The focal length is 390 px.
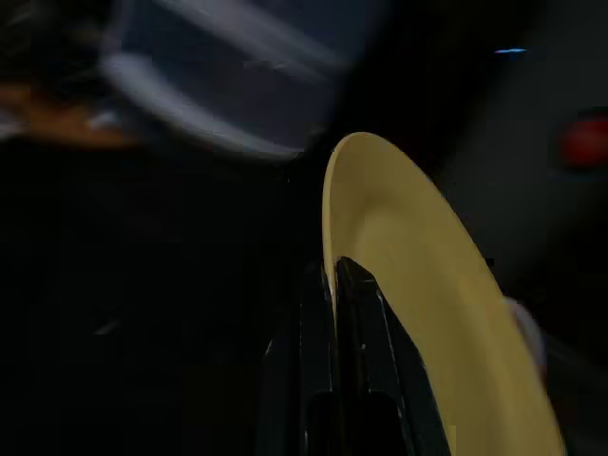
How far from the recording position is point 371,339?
0.076 m

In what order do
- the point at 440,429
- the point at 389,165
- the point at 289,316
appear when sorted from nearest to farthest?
the point at 440,429, the point at 289,316, the point at 389,165

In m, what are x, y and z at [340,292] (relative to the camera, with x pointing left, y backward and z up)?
(-0.008, -0.092, -0.015)

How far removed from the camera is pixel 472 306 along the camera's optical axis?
0.709ft

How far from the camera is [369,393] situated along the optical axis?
2.66 inches

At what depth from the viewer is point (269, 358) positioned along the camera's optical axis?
7.2 cm

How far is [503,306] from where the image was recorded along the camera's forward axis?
0.728ft

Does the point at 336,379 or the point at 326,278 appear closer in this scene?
the point at 336,379

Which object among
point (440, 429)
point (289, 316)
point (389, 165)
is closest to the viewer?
point (440, 429)

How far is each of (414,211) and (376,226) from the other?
39 millimetres

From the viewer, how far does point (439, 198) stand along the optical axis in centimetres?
21.8

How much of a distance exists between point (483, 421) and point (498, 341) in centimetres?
4.7

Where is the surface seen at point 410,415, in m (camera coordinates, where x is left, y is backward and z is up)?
(-0.018, -0.065, -0.031)

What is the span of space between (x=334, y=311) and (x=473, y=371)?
0.140 metres

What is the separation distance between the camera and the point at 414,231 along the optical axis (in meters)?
0.207

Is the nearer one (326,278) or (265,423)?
(265,423)

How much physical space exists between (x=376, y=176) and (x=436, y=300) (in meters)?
0.075

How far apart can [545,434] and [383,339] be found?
0.563 feet

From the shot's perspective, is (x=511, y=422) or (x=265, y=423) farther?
(x=511, y=422)

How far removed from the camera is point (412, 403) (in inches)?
2.60

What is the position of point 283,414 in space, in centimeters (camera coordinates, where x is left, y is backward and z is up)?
(0.4, -6.4, -3.1)

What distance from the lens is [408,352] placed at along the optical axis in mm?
74

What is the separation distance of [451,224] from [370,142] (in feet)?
0.284
